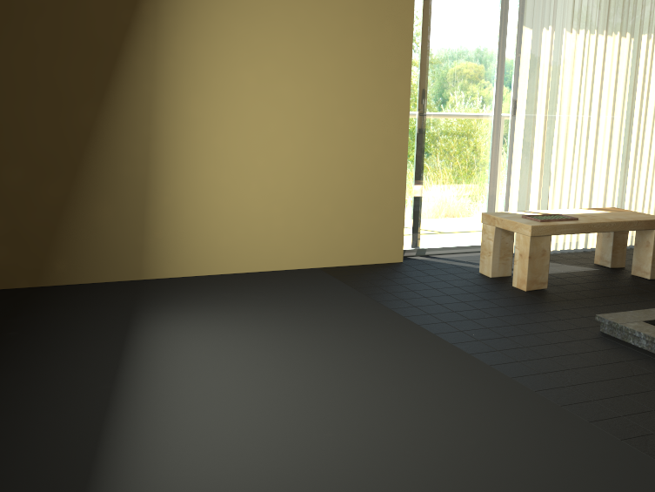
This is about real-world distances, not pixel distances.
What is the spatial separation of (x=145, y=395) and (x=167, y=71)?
223 centimetres

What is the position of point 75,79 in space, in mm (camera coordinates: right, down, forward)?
(-1395, -920, 4288)

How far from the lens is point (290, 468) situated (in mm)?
2371

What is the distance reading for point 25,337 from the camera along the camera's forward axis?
3.53 m

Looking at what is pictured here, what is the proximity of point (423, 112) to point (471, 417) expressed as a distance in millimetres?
3019

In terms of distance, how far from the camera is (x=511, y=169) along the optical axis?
5.50 metres

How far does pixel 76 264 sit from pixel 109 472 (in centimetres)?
237

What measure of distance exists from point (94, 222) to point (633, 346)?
9.79 ft

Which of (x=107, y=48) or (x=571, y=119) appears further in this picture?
(x=571, y=119)

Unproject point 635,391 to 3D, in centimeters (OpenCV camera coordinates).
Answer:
(123, 58, 306)

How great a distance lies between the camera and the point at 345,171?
16.5 feet

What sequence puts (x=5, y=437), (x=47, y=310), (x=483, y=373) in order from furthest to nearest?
1. (x=47, y=310)
2. (x=483, y=373)
3. (x=5, y=437)

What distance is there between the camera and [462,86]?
5448 mm

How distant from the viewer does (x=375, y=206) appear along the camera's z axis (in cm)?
517

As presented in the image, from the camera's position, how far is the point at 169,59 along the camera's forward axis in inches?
176

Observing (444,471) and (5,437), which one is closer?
(444,471)

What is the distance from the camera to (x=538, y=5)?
5.32 meters

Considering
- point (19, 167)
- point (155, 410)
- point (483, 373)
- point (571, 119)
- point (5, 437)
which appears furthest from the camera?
point (571, 119)

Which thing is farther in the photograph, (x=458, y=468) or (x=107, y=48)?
(x=107, y=48)

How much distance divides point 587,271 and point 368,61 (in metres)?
2.04

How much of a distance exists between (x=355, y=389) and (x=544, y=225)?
2068 millimetres

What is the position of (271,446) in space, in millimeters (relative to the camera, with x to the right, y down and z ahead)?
(-181, 650, 2513)

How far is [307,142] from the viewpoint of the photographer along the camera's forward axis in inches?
192
